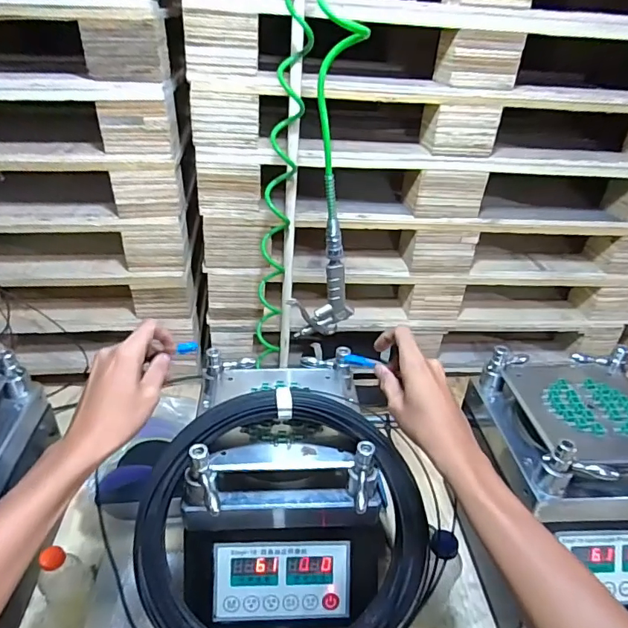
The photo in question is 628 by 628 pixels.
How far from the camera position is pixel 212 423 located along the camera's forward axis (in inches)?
20.09

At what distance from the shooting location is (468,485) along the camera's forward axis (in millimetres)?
405

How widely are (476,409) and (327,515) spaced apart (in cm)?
27.4

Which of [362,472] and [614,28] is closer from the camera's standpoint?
[362,472]

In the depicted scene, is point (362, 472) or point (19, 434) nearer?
point (362, 472)

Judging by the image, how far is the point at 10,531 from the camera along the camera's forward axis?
0.324 m

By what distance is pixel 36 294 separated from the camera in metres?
1.112

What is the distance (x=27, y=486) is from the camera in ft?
1.172

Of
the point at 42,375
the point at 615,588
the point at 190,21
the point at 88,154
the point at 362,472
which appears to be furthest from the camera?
the point at 42,375

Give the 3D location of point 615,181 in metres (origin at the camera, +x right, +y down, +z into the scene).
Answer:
(0.687, -0.300, 1.120)

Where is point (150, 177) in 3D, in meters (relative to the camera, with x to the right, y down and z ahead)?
(-0.318, -0.264, 0.928)

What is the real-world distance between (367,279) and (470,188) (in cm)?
29.0

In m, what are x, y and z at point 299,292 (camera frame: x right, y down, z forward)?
(-0.034, -0.048, 1.084)

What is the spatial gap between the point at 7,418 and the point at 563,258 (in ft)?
3.993

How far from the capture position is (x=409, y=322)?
1132mm

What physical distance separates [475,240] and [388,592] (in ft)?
2.520

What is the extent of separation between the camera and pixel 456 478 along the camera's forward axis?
41.3cm

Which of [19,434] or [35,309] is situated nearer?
[19,434]

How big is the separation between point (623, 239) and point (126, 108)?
1.080m

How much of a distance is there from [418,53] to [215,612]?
54.62 inches

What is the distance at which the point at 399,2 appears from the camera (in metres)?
0.829

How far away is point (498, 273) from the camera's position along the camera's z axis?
110.7 cm

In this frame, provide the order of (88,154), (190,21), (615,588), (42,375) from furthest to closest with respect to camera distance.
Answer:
(42,375) > (88,154) > (190,21) > (615,588)
